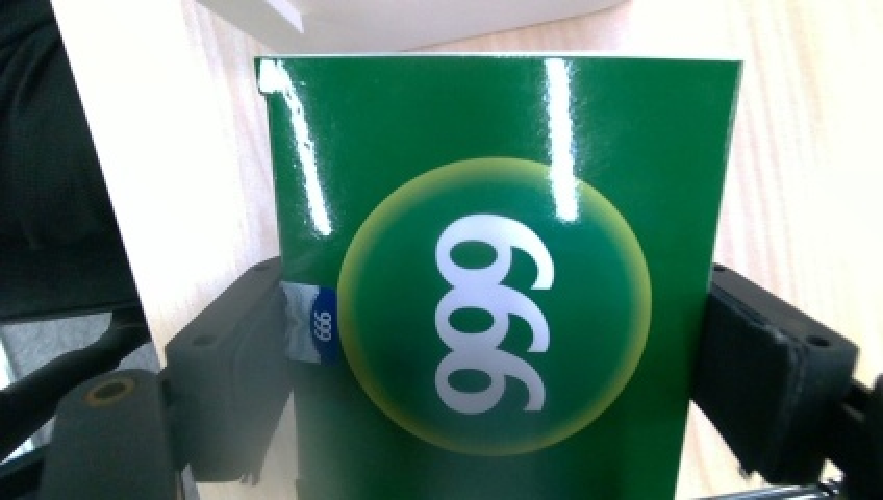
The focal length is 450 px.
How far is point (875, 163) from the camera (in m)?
0.190
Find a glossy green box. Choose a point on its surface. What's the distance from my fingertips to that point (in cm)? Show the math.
Where the fingertips would meet: pixel (476, 276), depth: about 11.2 cm
Glossy green box: pixel (500, 182), depth: about 7.2 cm
Forward = object depth - fingertip depth = 7.2 - 11.2 = -4.0 cm
Right of the fingertips: about 0.1 cm
Down from the fingertips: about -1.7 cm
Straight-line distance = sqrt(forward^2 + right^2 + down^2) = sqrt((-4.0)^2 + 0.1^2 + (-1.7)^2) = 4.3 cm
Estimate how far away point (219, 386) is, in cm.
6.4
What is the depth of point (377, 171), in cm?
7.3
